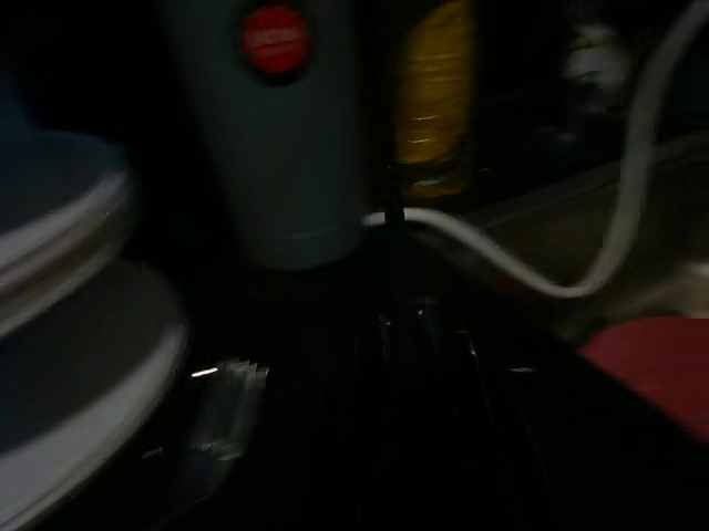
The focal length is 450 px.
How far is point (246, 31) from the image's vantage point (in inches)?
9.71

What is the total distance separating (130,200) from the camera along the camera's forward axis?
22.1 cm

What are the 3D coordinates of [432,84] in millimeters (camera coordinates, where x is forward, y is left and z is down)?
(398, -67, -159)

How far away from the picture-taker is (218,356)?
27.8cm

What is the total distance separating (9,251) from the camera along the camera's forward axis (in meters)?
0.17

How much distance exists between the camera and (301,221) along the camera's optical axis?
326 mm

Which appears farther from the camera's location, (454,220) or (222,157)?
(454,220)

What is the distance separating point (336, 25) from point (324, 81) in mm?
32

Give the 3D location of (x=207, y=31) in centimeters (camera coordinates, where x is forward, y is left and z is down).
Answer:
(24.9, 8.3, -12.9)

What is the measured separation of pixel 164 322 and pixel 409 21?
0.30 meters

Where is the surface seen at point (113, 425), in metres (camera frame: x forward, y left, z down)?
(0.226, 0.123, 0.082)

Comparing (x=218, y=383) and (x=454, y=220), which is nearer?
(x=218, y=383)

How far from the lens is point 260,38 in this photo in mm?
249

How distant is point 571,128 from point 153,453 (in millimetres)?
524

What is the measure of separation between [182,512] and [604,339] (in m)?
0.42

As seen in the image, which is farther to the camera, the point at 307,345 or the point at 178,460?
the point at 307,345

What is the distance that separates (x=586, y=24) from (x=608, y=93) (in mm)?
74

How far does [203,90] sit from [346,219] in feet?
0.43

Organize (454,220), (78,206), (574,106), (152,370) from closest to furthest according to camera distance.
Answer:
(78,206)
(152,370)
(454,220)
(574,106)

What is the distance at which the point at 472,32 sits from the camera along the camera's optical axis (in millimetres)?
389

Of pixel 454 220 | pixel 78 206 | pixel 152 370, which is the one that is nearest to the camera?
pixel 78 206

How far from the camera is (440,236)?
0.41m

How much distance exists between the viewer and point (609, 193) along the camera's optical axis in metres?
0.49
